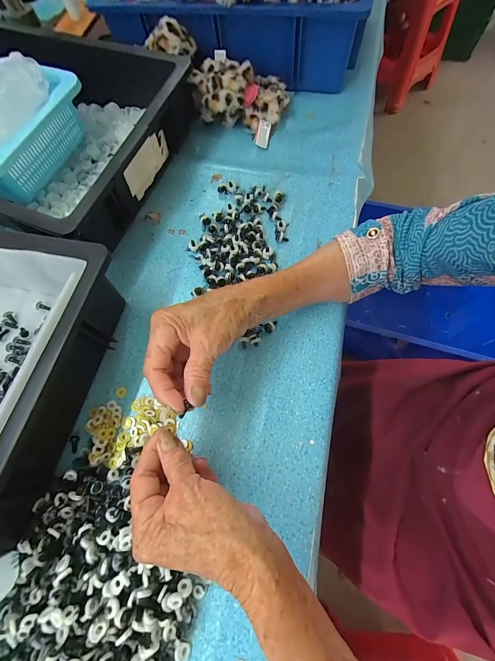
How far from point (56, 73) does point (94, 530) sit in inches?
21.69

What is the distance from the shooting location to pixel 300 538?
0.255m

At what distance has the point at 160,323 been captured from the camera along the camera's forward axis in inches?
9.28

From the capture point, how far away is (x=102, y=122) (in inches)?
18.25

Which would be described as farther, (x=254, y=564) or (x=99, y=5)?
(x=99, y=5)

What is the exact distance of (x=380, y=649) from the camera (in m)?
0.645

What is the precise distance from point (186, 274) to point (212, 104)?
270mm

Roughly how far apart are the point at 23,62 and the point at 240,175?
0.289m

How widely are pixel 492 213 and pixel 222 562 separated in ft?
1.045

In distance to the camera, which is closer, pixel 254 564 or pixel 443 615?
pixel 254 564

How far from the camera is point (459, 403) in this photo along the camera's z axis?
37.8 centimetres

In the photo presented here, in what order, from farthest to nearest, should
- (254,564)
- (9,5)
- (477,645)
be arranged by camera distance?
(9,5)
(477,645)
(254,564)

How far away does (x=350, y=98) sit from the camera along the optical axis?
1.597 feet

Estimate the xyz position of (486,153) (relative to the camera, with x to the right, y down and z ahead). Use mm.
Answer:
(1291, -950, 1506)

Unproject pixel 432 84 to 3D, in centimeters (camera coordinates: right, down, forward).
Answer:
(96.6, -128.4, 146.0)

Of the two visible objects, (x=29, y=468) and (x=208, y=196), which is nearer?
(x=29, y=468)

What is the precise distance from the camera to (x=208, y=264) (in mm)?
353

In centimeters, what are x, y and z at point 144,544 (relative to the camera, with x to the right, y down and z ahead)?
(-6.9, 14.3, 18.7)

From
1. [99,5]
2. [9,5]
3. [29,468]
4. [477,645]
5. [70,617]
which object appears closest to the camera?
[70,617]

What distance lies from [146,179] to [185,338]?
0.915 feet

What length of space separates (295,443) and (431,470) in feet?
0.766

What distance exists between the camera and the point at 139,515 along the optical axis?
0.651 ft

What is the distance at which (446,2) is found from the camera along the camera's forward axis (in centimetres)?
114.0
